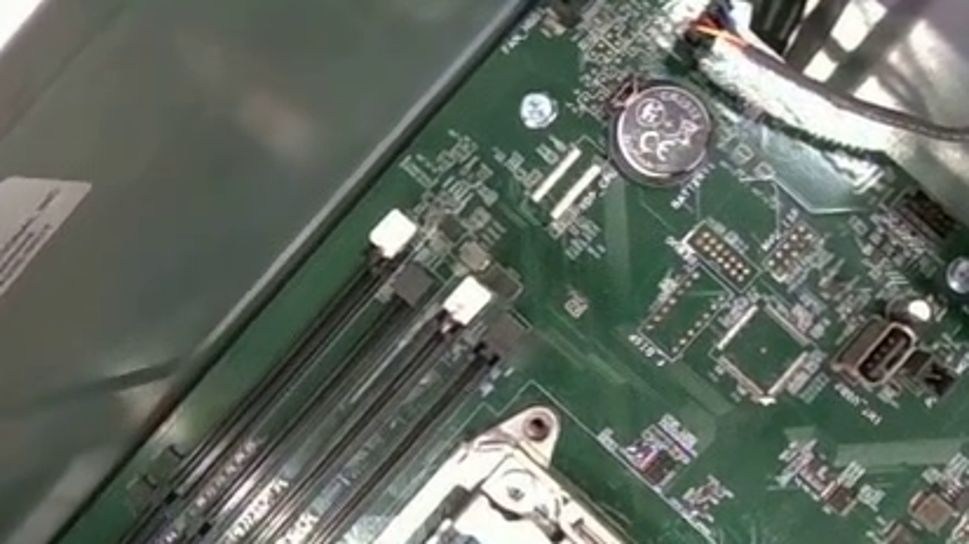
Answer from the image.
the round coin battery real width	2.2 centimetres
